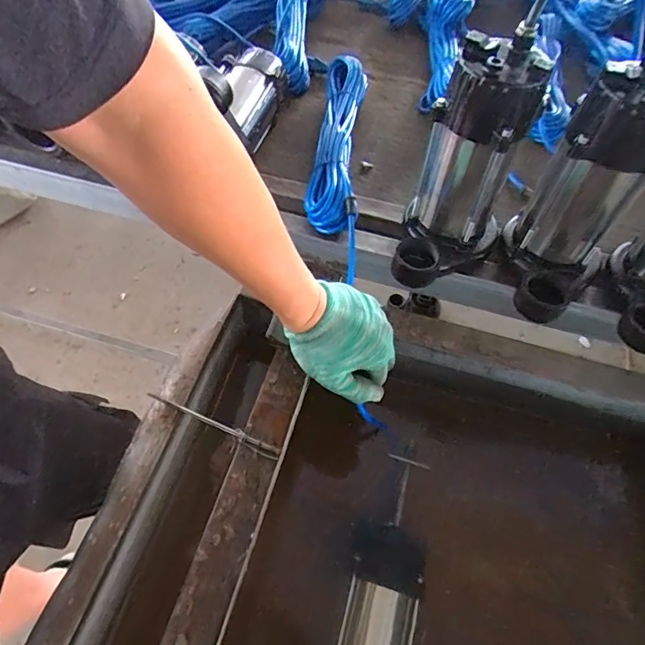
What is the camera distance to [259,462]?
0.452 m

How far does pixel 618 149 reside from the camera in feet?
1.461

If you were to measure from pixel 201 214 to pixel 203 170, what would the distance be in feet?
0.107

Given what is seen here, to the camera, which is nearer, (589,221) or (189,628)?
(189,628)

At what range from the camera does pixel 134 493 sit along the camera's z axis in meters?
0.439

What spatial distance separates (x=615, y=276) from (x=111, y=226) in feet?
5.374

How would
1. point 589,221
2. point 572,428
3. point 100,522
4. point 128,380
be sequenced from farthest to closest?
1. point 128,380
2. point 572,428
3. point 589,221
4. point 100,522

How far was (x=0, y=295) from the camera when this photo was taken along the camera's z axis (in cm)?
154.2

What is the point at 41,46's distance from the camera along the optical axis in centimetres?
21.0

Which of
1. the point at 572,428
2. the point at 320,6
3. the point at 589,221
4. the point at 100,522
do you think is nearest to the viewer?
the point at 100,522

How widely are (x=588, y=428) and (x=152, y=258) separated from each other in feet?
4.811

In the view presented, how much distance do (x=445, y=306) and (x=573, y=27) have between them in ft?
2.081

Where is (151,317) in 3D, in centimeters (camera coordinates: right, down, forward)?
(-55.8, -1.6, 151.2)

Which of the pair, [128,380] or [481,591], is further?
[128,380]

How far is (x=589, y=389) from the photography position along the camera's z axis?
52.3cm

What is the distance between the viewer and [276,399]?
1.644ft

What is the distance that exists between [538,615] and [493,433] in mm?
214

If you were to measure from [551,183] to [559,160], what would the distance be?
0.089 ft

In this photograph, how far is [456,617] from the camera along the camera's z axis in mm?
581

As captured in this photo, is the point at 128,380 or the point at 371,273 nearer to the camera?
the point at 371,273

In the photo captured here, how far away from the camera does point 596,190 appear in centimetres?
48.0

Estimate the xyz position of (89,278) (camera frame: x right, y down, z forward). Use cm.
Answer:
(-81.8, -15.5, 163.2)

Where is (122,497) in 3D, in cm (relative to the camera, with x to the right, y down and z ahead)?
(-19.0, 16.6, 43.8)
